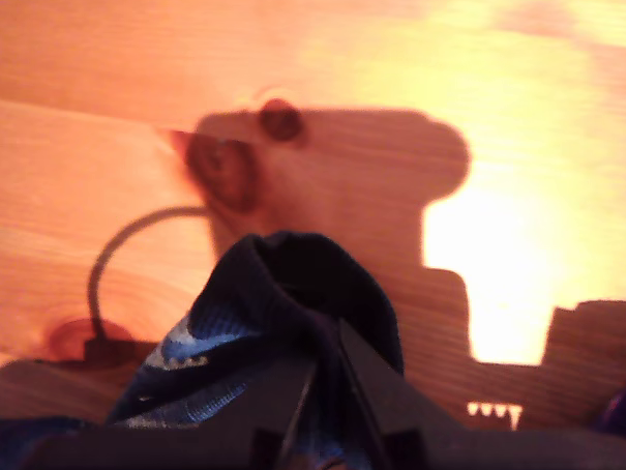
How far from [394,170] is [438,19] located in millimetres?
49

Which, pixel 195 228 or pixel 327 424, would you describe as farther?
pixel 195 228

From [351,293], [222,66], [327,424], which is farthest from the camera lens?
[222,66]

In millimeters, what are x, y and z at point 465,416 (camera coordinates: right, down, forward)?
(48, 57, 149)

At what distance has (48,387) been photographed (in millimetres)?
176

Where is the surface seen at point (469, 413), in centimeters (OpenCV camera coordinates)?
(4.9, 5.6, 14.8)

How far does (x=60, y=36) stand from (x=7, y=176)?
5.5cm

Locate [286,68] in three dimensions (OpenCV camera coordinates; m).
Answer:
(-0.009, -0.056, 0.158)

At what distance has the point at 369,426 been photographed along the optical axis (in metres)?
0.081

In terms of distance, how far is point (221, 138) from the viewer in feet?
0.534

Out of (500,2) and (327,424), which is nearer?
(327,424)

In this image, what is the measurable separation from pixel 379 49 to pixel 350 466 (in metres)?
0.122

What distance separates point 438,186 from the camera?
0.149m

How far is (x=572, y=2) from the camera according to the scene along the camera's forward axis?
0.142 m

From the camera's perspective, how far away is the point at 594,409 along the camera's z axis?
141 millimetres

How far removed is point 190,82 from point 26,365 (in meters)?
0.121

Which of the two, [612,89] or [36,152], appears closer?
[612,89]

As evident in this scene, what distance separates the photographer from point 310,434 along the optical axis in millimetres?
100

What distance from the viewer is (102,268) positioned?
0.172 meters

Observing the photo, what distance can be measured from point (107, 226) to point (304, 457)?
11.5 centimetres

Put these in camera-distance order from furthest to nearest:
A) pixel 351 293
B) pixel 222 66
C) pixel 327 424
pixel 222 66 > pixel 351 293 > pixel 327 424

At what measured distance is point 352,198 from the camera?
0.507ft

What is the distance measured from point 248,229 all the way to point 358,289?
4.6 cm
